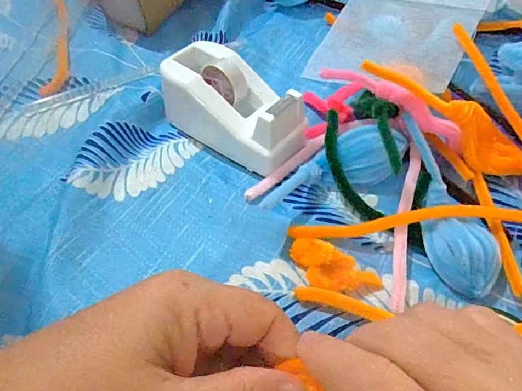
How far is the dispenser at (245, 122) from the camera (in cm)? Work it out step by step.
Edge pixels: (160, 63), (302, 147)
Real span ≈ 11.2 cm
Span in the image = √((302 − 160)² + (147 − 63)²) = 165 px
Focal length ≈ 420 px
Depth = focal length × real span / span in the image = 420 × 11.2 / 165 = 28.5 cm
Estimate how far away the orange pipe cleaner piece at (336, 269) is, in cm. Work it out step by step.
Edge pixels: (295, 239), (377, 291)
Real span ≈ 5.3 cm
Span in the image = √((377 − 295)² + (291 − 239)²) = 97 px
Depth = focal length × real span / span in the image = 420 × 5.3 / 97 = 22.9 cm
